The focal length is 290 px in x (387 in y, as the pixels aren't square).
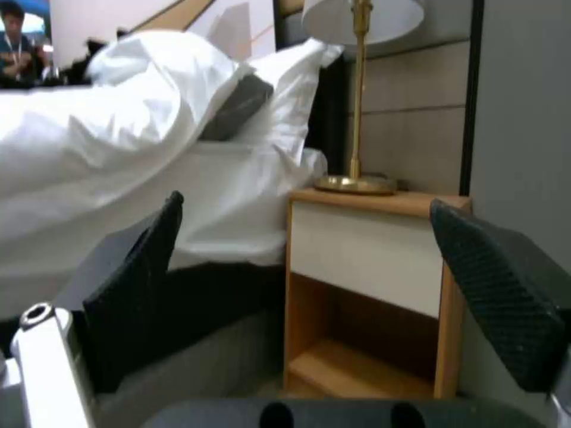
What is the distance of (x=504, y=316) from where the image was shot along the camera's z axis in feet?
0.275

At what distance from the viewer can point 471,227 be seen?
0.096 metres

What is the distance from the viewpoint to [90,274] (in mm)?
80

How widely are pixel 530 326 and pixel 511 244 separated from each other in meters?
0.020

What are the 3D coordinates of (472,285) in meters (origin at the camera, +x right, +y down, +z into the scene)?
(0.063, 0.018, 0.098)

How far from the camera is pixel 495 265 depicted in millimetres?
86

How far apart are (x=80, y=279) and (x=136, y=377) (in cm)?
57.1

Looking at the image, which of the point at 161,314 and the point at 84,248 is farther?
the point at 161,314

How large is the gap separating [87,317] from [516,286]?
113 millimetres

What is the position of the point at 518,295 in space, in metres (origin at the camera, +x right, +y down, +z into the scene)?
(0.063, 0.017, 0.078)

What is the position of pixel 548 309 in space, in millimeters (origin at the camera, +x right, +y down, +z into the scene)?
(65, 18, 71)

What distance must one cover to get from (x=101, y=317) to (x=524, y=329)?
0.112m

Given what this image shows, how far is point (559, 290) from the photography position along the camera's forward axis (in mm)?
74

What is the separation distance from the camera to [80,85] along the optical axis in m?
0.667

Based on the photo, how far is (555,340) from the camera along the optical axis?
70mm

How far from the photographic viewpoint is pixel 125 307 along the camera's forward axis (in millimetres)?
83

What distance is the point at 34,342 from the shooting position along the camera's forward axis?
0.211 ft

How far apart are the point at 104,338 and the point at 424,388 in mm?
847

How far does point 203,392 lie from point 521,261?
0.739 meters
